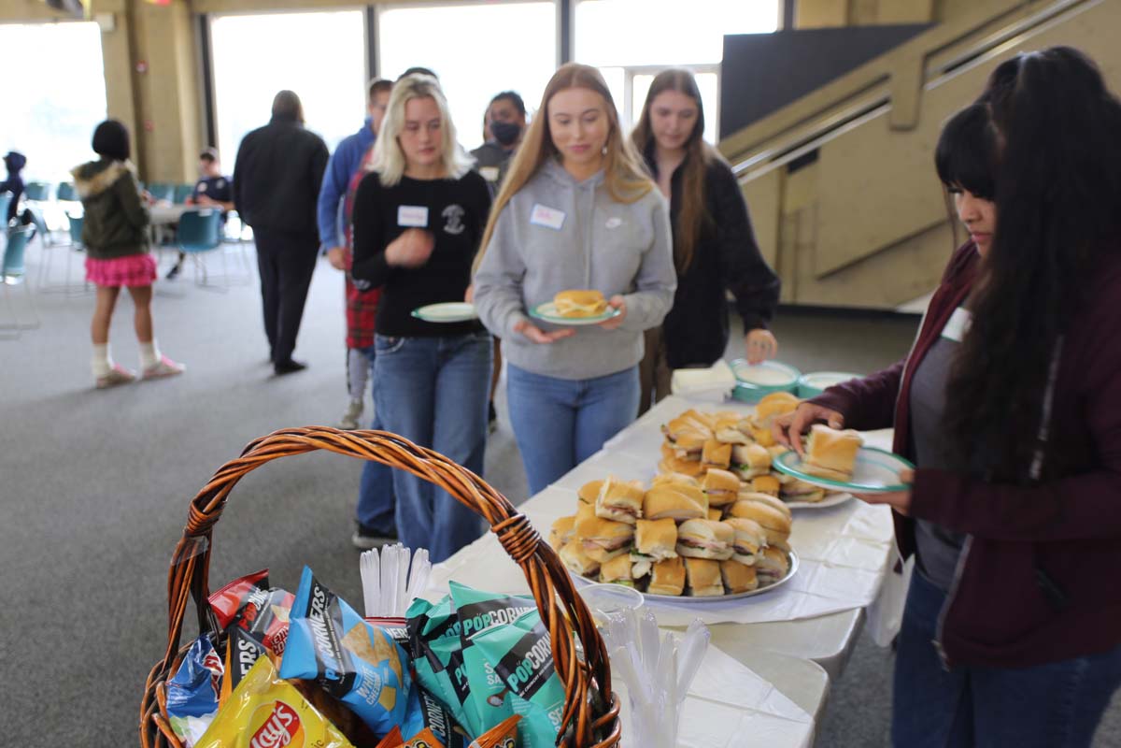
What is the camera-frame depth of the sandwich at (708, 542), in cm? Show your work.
Edge pixels: (677, 539), (734, 539)
True span across the line of sight ≈ 7.8 cm
Span in pixels = 734 − 677 = 57 px
Focal length ≈ 850 px
Distance from the camera = focal length × true span ÷ span in pixels = 850 × 7.8 ÷ 57 = 116.3 cm
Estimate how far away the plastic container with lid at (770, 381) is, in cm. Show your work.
Edge pixels: (733, 376), (800, 376)
True span across the line of sight ≈ 17.0 cm
Span in pixels = 800 − 733 = 67 px
Distance from the camera = focal length × true span ÷ span in pixels = 850 × 17.0 ÷ 67 = 215.7 cm
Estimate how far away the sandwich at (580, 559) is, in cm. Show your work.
Edge pixels: (562, 546), (591, 574)
True span across the line of sight ≈ 5.7 cm
Span in pixels = √((591 − 562)² + (574 − 546)²) = 40 px
Distance from the camera = focal length × true span ÷ span in pixels = 850 × 5.7 ÷ 40 = 121.1 cm
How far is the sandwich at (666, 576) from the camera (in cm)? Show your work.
Edge pixels: (676, 556), (675, 596)
True span across the line of sight ≈ 5.3 cm
Span in pixels = √((676 − 675)² + (596 − 556)²) = 40 px
Distance from the camera = focal length × true span ÷ span in pixels = 850 × 5.3 ÷ 40 = 112.6 cm
